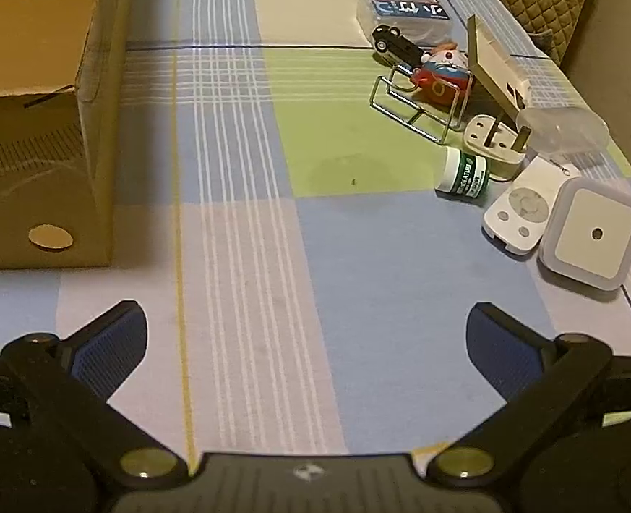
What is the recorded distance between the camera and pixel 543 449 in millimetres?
70

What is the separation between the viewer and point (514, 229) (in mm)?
343

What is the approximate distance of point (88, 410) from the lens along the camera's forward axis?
7.3cm

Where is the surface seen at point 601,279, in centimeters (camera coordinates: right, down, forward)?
(18.8, 2.1, 32.2)

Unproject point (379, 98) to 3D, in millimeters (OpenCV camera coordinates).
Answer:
(53, -129, 428)

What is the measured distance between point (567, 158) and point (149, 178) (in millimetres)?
322

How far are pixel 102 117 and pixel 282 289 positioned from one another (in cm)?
14.1

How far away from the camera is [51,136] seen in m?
0.209

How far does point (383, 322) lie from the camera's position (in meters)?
0.308

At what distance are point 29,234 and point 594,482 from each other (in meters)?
0.276

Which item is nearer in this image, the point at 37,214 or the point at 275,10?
the point at 37,214

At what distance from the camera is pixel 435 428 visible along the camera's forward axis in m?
0.274

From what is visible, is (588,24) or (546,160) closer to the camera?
(546,160)

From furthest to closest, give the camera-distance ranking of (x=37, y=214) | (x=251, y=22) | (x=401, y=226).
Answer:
(x=251, y=22) → (x=401, y=226) → (x=37, y=214)

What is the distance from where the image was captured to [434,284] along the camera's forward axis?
329 millimetres

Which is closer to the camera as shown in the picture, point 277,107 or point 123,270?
point 123,270

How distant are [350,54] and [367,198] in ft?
0.555

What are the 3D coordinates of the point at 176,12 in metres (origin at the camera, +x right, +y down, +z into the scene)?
(-0.131, -0.224, 0.456)

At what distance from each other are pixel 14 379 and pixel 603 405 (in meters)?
0.103

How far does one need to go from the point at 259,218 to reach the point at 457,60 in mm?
208

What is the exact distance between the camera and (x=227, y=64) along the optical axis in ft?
1.387

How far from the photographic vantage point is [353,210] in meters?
0.353

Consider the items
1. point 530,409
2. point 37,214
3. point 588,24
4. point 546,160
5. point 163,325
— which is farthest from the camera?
point 588,24
